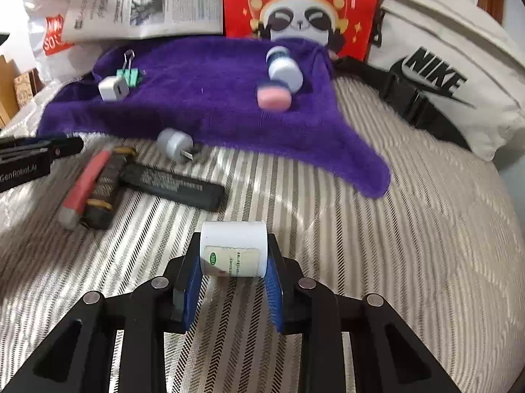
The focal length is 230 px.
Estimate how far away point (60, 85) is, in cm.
34.8
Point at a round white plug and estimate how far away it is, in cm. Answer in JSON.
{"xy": [175, 143], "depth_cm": 16.4}
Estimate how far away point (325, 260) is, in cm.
12.4
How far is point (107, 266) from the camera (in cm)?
12.3
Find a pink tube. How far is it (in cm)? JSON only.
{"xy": [84, 185], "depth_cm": 15.4}
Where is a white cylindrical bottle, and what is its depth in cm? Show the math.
Location: (233, 248)
Edges: (199, 249), (267, 249)
Apparent span = 267 − 199 = 68 px
Physical span ≈ 3.0 cm
Distance = focal length × physical span / apparent span = 230 × 3.0 / 68 = 10.1 cm
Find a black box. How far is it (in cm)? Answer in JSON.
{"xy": [173, 185], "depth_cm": 15.3}
